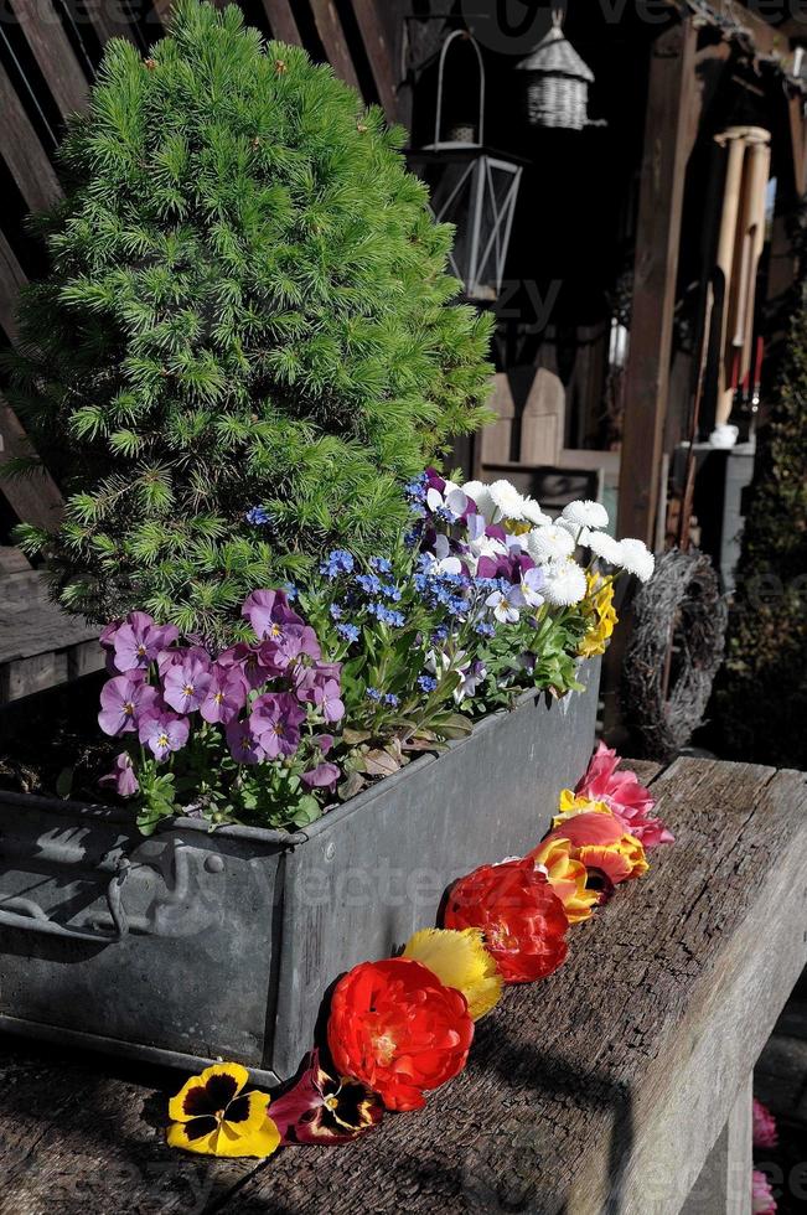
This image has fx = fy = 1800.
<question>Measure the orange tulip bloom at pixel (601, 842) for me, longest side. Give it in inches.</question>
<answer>2.9 in</answer>
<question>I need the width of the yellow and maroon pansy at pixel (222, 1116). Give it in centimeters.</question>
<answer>5.5 cm</answer>
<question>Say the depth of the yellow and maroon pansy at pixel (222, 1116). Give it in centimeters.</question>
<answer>104.5 cm</answer>
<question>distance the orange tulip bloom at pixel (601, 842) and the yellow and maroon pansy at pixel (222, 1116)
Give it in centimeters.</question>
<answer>34.9 cm</answer>
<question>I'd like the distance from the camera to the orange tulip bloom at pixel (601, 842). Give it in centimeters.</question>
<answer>125.7 cm</answer>
